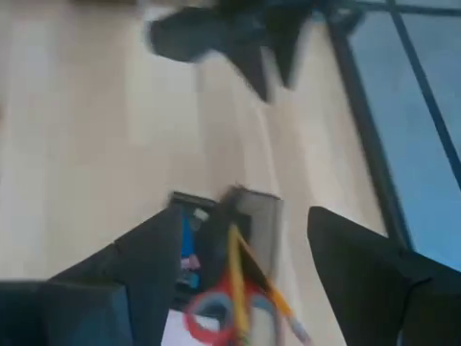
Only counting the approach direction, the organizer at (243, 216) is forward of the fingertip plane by 16.7 cm.
